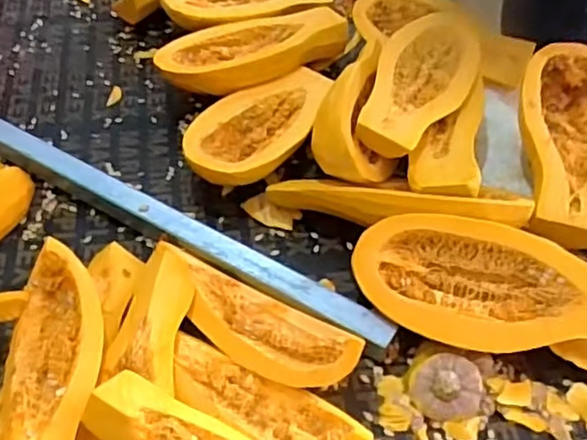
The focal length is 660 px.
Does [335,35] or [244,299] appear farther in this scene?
[335,35]

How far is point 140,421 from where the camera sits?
65.9 centimetres

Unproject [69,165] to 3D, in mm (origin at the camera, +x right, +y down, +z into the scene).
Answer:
(-354, -86, 1020)

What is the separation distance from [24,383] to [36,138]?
51.1cm

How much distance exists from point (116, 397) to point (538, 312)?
0.51m

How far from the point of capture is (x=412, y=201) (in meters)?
0.90

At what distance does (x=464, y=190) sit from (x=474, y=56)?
304mm

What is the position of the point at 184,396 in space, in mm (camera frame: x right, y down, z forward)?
(-125, 202, 744)

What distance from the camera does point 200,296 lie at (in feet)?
2.69

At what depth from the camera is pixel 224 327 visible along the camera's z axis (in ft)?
2.61

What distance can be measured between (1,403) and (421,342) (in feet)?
1.66

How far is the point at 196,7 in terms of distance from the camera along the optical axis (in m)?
1.20

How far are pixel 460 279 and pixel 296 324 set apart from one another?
0.22 metres

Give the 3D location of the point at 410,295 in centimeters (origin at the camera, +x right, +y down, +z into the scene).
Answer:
(14.5, 9.4, 82.8)

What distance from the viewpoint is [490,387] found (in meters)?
0.80

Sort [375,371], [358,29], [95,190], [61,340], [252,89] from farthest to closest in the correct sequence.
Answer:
[358,29], [252,89], [95,190], [375,371], [61,340]

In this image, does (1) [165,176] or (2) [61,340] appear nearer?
(2) [61,340]

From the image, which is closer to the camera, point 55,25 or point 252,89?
point 252,89

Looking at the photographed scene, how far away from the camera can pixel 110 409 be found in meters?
0.66

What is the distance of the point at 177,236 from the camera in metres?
0.90

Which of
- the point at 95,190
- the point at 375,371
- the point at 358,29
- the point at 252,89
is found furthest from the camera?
the point at 358,29

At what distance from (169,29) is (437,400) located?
0.87 meters

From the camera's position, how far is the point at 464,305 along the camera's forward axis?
2.692 ft
